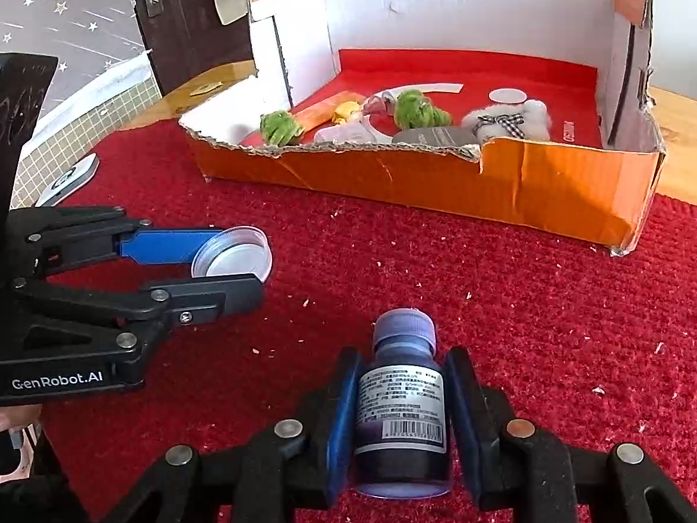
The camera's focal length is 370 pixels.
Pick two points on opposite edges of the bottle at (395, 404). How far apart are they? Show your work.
Physical span ≈ 2.2 cm
Endpoints: (356, 404), (445, 404)
Span in the image = 445 - 356 = 89 px
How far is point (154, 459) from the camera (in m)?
0.102
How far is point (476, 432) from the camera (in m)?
0.071
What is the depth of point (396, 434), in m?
0.076
